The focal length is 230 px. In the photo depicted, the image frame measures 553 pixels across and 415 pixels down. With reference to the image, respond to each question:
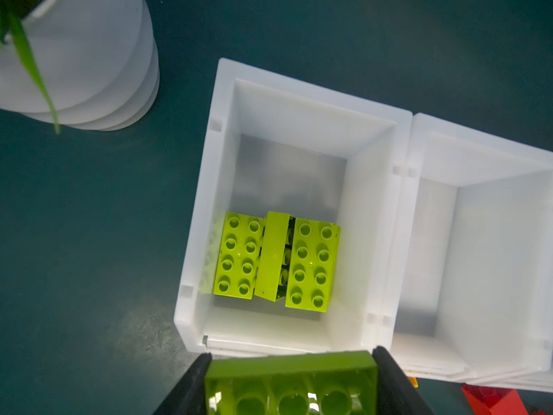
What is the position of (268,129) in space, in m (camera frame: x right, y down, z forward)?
(-0.006, -0.058, 0.193)

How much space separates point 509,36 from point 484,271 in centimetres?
23.3

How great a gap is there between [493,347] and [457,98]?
21.5cm

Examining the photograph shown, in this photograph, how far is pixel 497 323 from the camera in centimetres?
16.4

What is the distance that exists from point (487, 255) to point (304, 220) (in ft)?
0.511

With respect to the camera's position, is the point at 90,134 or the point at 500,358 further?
the point at 90,134

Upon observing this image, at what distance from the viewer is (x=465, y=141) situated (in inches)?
5.86

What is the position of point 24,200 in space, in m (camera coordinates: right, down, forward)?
(-0.198, -0.005, 0.191)

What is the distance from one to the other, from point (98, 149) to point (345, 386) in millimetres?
233

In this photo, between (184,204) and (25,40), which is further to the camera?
(184,204)

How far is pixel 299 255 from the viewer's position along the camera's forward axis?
173mm

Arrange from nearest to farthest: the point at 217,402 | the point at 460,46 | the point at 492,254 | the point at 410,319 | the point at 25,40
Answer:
the point at 217,402
the point at 25,40
the point at 492,254
the point at 410,319
the point at 460,46

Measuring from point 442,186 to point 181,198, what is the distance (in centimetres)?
24.7

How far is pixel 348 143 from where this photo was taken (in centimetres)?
18.5

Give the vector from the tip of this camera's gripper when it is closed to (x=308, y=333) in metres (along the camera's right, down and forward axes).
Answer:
(0.024, 0.037, 0.091)

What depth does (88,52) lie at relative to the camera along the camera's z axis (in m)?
0.116

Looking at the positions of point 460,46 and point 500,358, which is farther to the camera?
point 460,46

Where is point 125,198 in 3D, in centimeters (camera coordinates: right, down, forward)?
(-12.5, -0.6, 19.9)

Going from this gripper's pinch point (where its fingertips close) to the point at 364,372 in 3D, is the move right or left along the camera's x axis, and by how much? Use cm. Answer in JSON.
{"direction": "right", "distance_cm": 2.1}

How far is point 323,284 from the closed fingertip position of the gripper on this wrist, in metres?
0.089

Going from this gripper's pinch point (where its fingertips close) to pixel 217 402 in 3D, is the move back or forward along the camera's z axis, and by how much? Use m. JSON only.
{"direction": "back", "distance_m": 0.030}

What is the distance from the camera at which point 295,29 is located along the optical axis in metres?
0.223

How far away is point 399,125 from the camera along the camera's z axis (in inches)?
5.74

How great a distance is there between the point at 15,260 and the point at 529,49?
1.678ft

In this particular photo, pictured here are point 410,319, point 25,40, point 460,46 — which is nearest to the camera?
point 25,40

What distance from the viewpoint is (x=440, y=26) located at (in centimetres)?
23.9

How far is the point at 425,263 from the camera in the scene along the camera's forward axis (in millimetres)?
222
